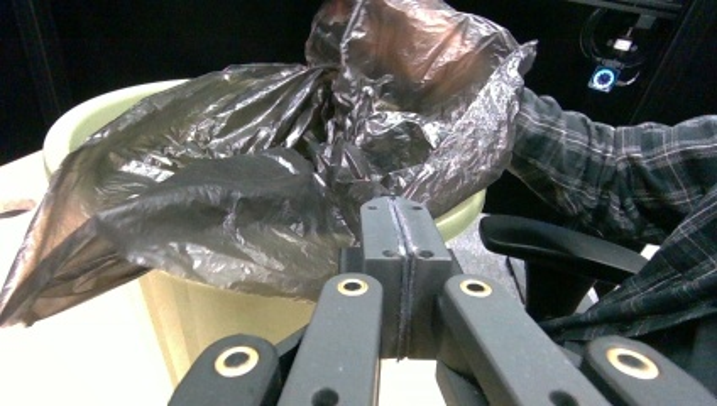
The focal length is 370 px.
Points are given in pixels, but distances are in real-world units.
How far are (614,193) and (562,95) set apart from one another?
0.990m

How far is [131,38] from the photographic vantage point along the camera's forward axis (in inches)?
53.71

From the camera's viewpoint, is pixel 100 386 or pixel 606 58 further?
pixel 606 58

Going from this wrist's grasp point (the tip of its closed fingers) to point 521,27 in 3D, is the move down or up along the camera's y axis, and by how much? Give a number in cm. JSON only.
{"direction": "up", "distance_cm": 57.6}

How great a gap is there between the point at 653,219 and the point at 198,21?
1.436 metres

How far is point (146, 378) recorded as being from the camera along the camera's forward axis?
27.2 cm

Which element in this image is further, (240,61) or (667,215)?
(240,61)

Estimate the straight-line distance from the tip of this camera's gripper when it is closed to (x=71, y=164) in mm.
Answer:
115

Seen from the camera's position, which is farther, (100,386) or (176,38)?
(176,38)

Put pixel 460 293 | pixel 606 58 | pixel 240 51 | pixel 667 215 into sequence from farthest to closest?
pixel 240 51, pixel 606 58, pixel 667 215, pixel 460 293

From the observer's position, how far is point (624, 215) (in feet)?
1.454

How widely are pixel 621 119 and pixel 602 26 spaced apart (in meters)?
0.301

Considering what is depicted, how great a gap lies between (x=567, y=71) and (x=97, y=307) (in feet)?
4.629

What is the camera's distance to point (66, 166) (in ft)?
0.419

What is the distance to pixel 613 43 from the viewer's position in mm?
1146

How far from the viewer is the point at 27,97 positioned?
1344 mm

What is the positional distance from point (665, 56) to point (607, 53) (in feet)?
0.510

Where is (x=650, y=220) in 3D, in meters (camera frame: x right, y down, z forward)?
(0.349, 0.021, 0.436)

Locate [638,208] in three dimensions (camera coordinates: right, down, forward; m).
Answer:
(0.335, 0.007, 0.436)

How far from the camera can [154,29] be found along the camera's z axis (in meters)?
1.337

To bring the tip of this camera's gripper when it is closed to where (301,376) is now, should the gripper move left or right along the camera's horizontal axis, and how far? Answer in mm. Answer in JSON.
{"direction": "left", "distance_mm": 18}

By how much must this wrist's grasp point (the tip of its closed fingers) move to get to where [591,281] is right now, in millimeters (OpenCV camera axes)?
(333, 108, 424)

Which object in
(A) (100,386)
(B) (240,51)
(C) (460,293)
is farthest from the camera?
(B) (240,51)

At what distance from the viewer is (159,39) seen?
1.353 m

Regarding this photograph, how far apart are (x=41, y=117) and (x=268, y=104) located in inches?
67.43

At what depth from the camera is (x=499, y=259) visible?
64.85 inches

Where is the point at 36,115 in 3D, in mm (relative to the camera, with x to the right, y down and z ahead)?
(-1227, -333, 1386)
